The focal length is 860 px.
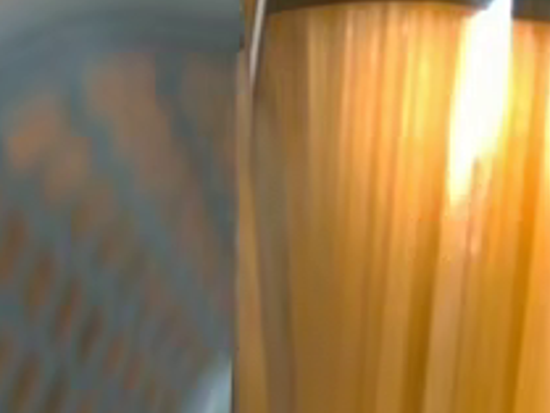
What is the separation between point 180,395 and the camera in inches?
18.02

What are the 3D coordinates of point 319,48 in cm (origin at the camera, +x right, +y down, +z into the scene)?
(0.4, -1.2, 6.5)

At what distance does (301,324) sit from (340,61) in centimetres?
2.0

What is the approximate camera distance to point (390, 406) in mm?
59

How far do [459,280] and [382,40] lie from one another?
0.018 metres

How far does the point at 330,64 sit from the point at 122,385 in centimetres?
36.3

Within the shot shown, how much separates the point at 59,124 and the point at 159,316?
12.1 cm

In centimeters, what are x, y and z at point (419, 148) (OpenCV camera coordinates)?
(1.0, -0.4, 6.0)

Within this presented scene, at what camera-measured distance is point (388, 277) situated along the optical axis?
60mm

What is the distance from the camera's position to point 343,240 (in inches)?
2.45

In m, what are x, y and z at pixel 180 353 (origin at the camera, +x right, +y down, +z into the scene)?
(-0.046, 0.075, 0.441)

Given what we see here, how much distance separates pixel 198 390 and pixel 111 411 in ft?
0.250

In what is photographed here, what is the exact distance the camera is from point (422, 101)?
0.198 ft

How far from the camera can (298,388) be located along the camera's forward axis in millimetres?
65

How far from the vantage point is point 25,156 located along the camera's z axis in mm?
322

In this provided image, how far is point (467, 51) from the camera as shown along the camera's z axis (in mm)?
60

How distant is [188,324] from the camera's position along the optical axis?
437mm
